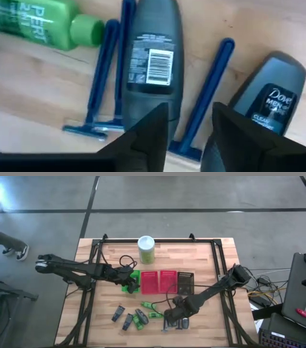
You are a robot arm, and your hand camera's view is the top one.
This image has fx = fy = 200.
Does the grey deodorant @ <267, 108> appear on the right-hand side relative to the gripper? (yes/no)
yes
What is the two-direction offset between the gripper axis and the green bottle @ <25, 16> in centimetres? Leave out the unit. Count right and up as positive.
(-11.4, +4.9)
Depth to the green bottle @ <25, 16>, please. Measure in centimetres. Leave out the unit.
13.5
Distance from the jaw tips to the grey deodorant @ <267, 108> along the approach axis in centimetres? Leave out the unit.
2.1
